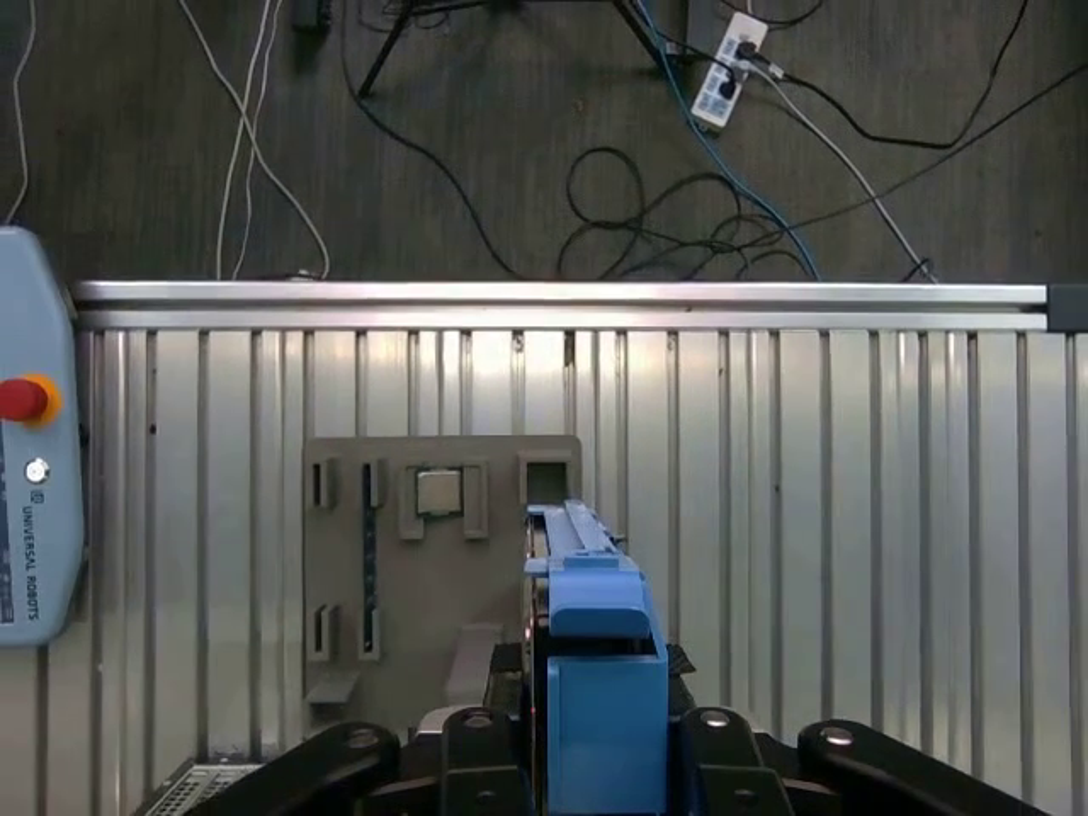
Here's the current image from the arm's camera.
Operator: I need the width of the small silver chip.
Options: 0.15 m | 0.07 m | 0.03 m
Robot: 0.03 m
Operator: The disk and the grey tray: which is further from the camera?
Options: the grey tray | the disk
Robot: the grey tray
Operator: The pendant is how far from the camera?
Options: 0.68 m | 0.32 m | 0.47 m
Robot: 0.47 m
